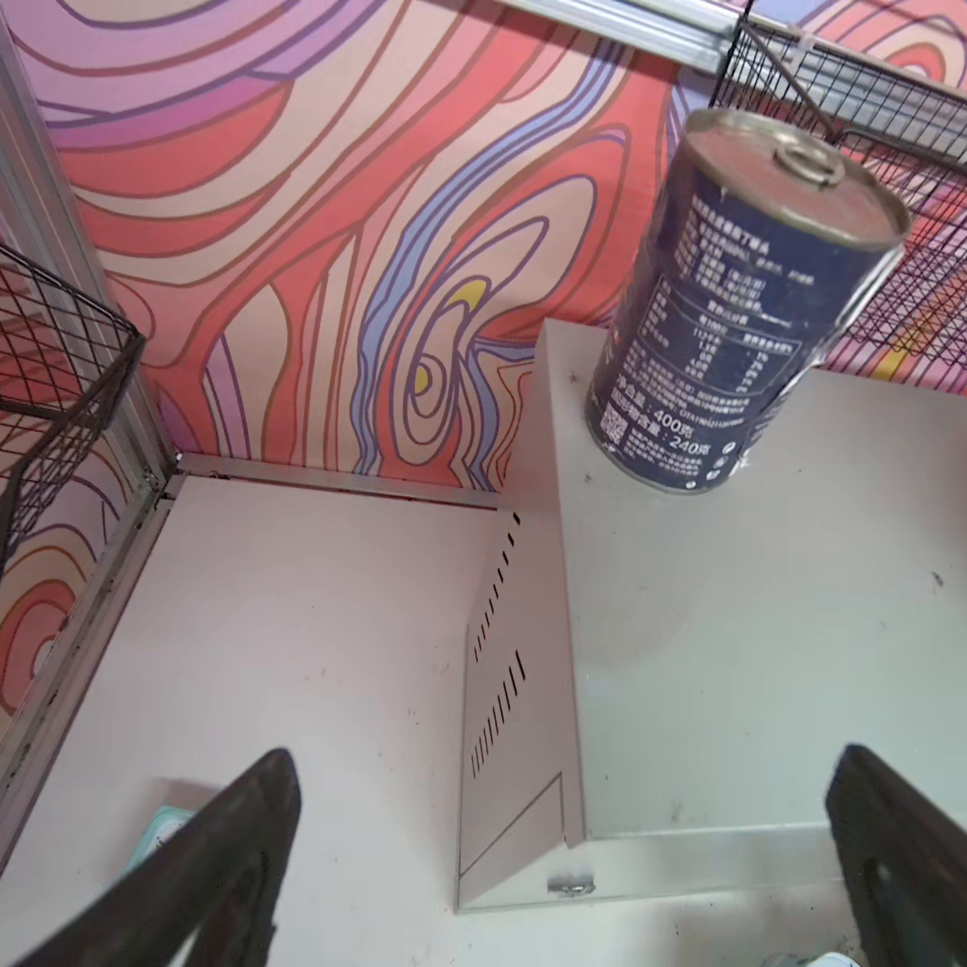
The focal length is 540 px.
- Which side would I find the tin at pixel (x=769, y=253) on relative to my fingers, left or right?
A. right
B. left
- A
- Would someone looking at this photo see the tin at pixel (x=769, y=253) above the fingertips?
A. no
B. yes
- B
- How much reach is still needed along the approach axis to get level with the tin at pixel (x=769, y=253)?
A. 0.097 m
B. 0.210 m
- A
